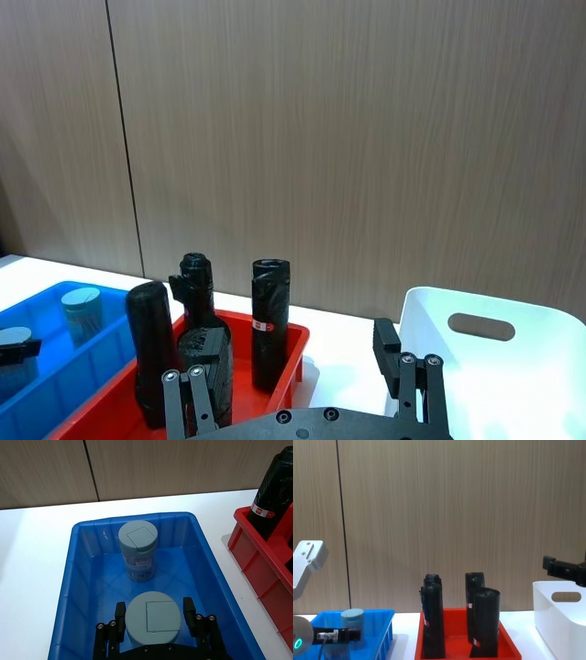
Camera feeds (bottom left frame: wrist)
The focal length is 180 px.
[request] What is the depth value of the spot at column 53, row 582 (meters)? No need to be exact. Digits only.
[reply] 0.27
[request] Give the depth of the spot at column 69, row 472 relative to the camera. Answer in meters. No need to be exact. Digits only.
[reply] 0.35
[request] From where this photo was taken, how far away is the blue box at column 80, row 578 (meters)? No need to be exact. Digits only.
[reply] 0.22
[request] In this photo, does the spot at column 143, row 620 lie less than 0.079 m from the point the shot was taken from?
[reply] Nope
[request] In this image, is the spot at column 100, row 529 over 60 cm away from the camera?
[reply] Nope
